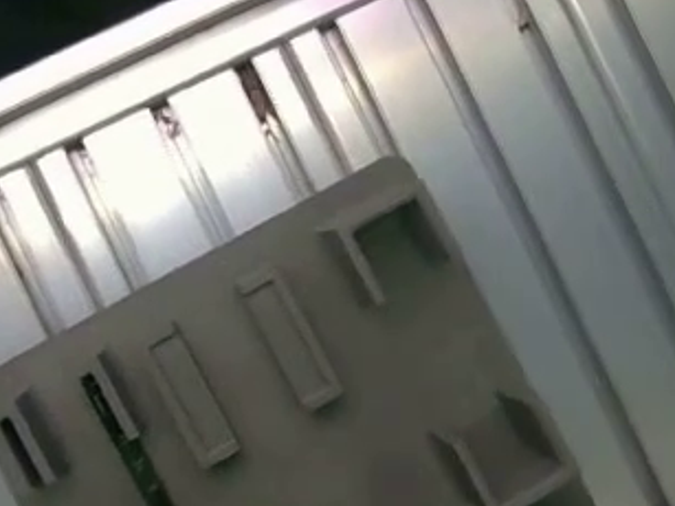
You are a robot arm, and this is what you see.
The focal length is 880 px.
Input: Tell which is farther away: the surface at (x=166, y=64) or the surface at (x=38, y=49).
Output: surface at (x=38, y=49)
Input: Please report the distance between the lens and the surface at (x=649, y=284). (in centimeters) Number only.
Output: 39
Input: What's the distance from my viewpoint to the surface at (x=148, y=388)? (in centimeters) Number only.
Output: 35
